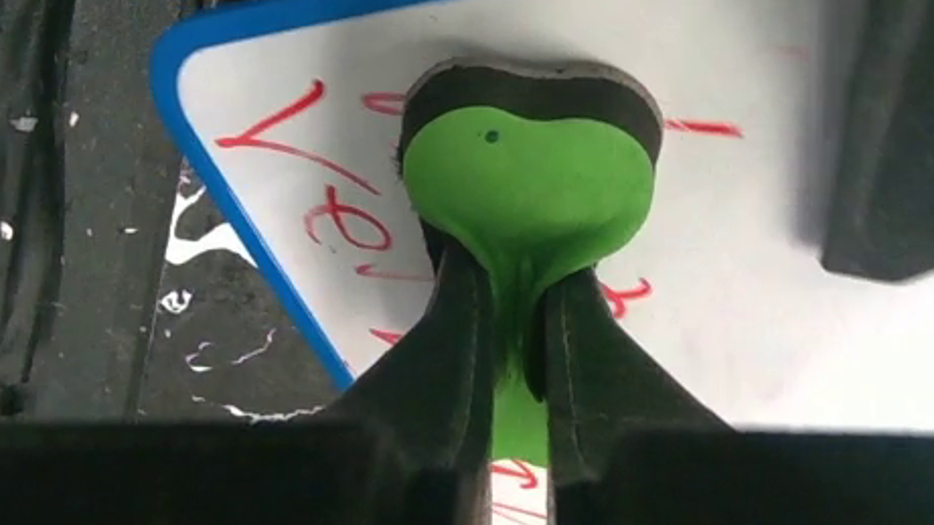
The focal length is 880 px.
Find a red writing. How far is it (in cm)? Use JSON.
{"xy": [335, 209], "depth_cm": 16.9}
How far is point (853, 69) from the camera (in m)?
0.11
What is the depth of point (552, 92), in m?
0.12
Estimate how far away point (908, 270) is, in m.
0.13
